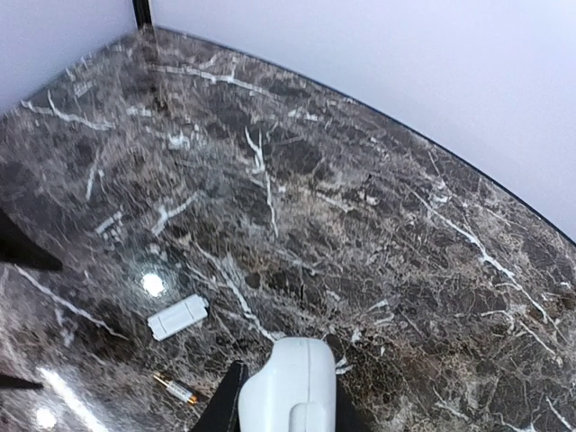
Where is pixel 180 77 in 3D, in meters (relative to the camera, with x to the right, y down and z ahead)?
(-0.170, -0.238, 0.474)

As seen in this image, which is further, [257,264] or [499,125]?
[499,125]

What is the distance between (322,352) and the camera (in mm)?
62

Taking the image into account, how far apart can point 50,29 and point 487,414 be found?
94.6cm

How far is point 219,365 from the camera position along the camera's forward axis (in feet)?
0.83

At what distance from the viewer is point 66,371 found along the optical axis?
0.23m

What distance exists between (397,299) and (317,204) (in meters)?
0.14

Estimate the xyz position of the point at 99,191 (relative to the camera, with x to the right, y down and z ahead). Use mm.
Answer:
(-225, -32, 341)

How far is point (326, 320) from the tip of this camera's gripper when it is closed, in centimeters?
20.0

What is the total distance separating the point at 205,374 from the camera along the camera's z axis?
0.809 ft

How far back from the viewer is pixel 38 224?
12.13 inches

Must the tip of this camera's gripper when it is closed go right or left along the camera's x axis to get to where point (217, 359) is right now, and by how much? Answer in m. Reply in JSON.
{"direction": "left", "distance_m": 0.057}

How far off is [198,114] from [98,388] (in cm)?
37.2

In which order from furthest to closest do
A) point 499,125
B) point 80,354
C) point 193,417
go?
point 499,125, point 80,354, point 193,417

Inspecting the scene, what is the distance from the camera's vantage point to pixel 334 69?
1.598 feet

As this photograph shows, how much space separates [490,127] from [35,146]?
717 millimetres

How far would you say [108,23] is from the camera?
0.56m

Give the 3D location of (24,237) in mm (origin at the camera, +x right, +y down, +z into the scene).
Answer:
(-192, 15, 178)

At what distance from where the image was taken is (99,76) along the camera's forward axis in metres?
0.48

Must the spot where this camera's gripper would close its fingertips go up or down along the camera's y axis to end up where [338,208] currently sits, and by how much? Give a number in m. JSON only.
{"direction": "up", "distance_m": 0.062}

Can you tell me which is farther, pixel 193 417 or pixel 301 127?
pixel 301 127

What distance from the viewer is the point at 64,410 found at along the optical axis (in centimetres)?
20.6

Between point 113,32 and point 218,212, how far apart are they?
0.61 m

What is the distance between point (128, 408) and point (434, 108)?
55.7cm

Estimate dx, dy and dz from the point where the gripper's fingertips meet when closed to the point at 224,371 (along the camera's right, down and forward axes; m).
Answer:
(-0.050, 0.086, 0.157)

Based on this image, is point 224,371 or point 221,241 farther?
point 221,241

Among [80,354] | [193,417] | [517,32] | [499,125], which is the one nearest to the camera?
[193,417]
